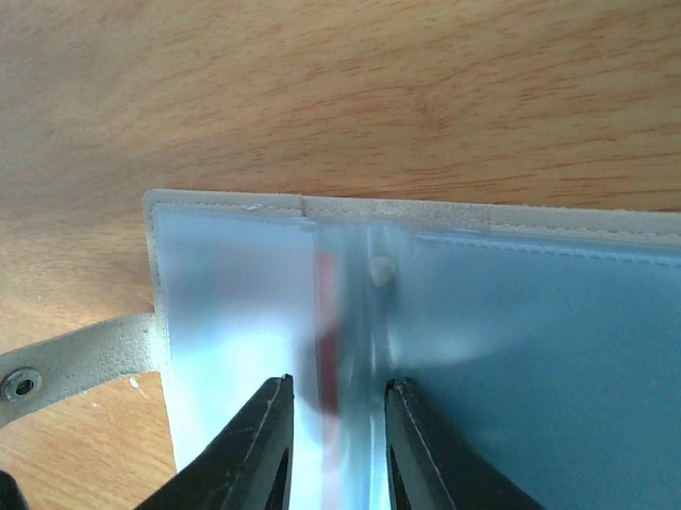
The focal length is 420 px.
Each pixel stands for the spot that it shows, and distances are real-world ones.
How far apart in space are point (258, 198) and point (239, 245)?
0.014m

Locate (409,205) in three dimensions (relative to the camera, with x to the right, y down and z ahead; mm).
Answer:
(15, -10, 87)

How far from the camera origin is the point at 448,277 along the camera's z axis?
8.4 cm

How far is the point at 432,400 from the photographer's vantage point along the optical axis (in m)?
0.091

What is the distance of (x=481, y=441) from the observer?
0.087 meters

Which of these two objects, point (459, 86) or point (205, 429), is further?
point (205, 429)

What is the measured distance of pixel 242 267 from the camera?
113 millimetres

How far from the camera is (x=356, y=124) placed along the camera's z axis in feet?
0.293

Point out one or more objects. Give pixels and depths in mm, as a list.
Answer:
- pinkish-red card [328,352]: 101 mm
- card holder [235,276]: 115 mm
- blue-grey card [553,352]: 76 mm

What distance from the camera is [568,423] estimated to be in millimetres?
77

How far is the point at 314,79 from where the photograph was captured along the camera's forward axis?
92 millimetres

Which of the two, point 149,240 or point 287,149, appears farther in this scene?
point 149,240

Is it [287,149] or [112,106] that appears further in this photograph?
[112,106]

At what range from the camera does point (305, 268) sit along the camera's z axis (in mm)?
101

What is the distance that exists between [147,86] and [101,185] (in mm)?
42

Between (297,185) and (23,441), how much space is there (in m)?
0.244

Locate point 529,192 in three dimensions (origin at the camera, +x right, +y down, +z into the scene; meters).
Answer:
(0.034, -0.011, 0.075)

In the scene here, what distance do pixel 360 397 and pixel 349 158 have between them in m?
0.056
